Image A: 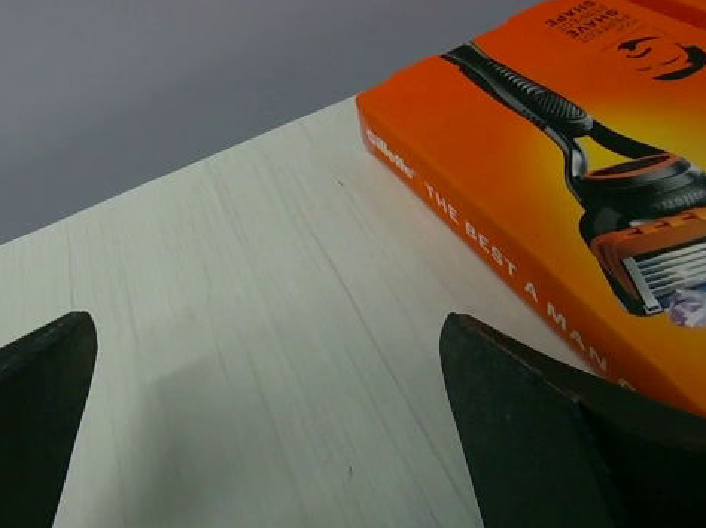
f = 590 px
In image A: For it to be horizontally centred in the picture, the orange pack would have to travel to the left.
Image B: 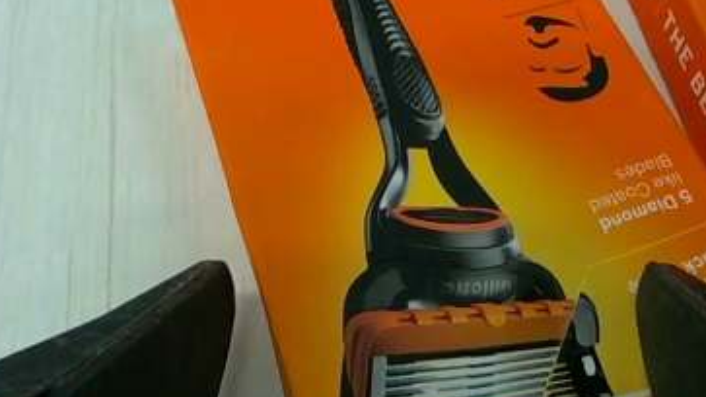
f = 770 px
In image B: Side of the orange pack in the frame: right.
